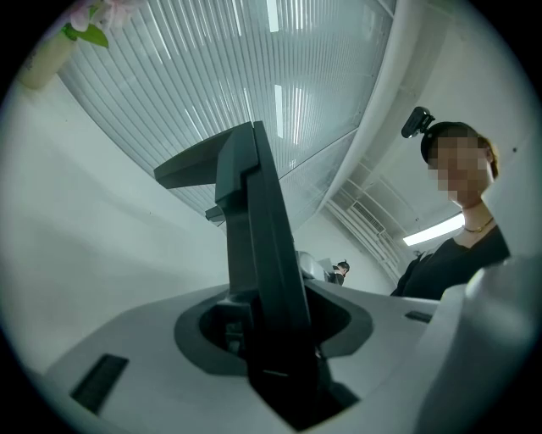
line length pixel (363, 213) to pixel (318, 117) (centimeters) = 236.6
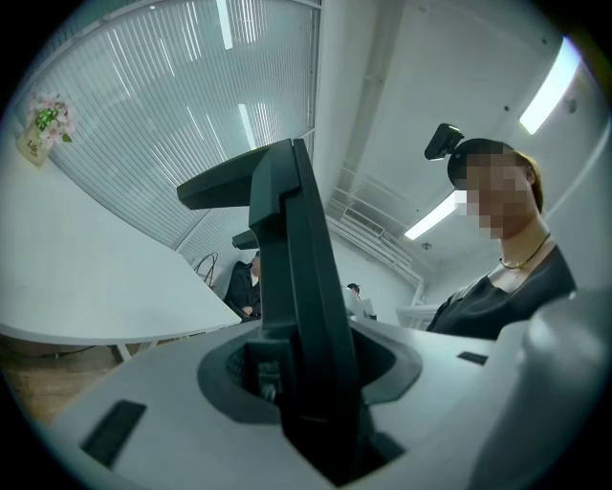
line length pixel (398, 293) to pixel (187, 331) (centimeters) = 359.3
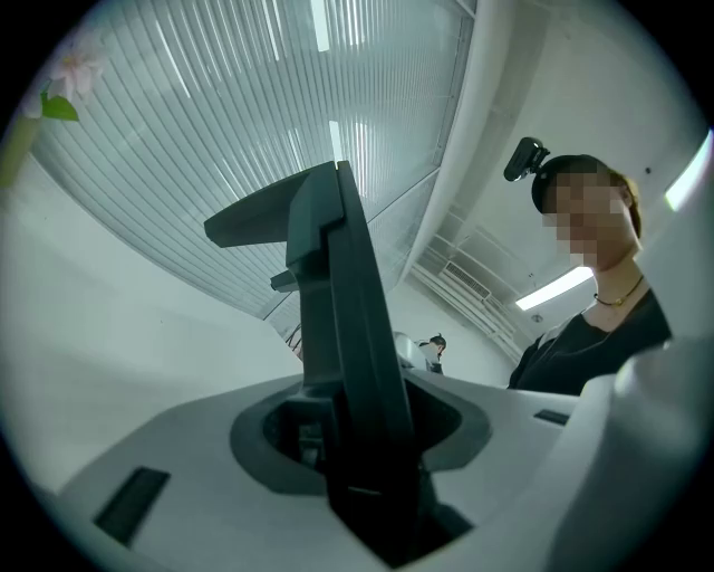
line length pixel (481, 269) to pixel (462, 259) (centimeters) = 36.4
